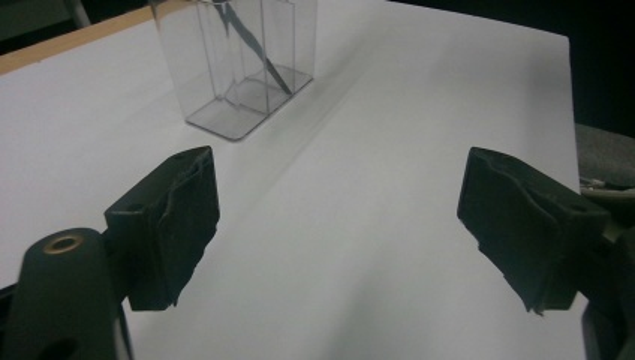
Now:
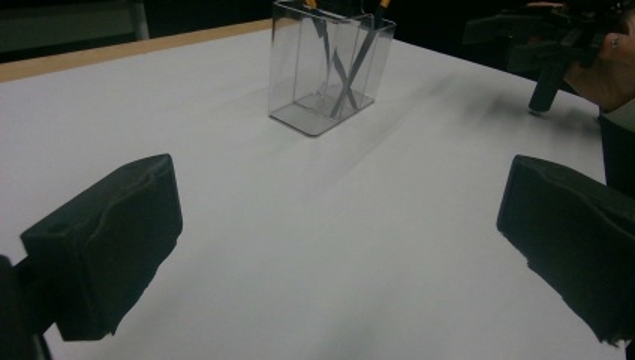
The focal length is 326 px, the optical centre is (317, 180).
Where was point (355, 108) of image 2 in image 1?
[289, 93]
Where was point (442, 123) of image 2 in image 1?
[392, 93]
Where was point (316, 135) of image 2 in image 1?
[242, 137]
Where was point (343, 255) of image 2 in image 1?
[268, 296]
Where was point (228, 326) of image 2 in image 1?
out of view
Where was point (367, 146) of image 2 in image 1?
[303, 139]
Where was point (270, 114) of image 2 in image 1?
[186, 120]
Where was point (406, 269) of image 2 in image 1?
[343, 300]
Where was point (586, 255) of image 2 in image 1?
on the gripper
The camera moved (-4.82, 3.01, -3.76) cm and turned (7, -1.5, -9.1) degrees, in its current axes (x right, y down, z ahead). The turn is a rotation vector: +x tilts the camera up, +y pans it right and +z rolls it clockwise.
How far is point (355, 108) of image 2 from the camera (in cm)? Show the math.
In image 1: (289, 93)
Lens distortion: small
With the camera's turn undone = (289, 93) rotated by (-7, 1.5, 9.1) degrees = (309, 132)
Disparity in x = 309 − 355 = -46 px
Pixels from centre = 309 − 317 = -8 px
Depth = (focal length × move right − pixels from centre × move ahead) / disparity = (326 × (-4.82) − (-8) × (-3.76)) / (-46) = (-1571.32 − 30.08) / (-46) = -1601.4 / (-46) = 34.8 cm
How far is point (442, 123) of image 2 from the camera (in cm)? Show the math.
In image 1: (392, 93)
Lens distortion: small
With the camera's turn undone = (392, 93) rotated by (-7, 1.5, 9.1) degrees = (409, 147)
Disparity in x = 409 − 442 = -33 px
Pixels from centre = 409 − 317 = 92 px
Depth = (focal length × move right − pixels from centre × move ahead) / disparity = (326 × (-4.82) − 92 × (-3.76)) / (-33) = (-1571.32 − (-345.92)) / (-33) = -1225.4 / (-33) = 37.1 cm
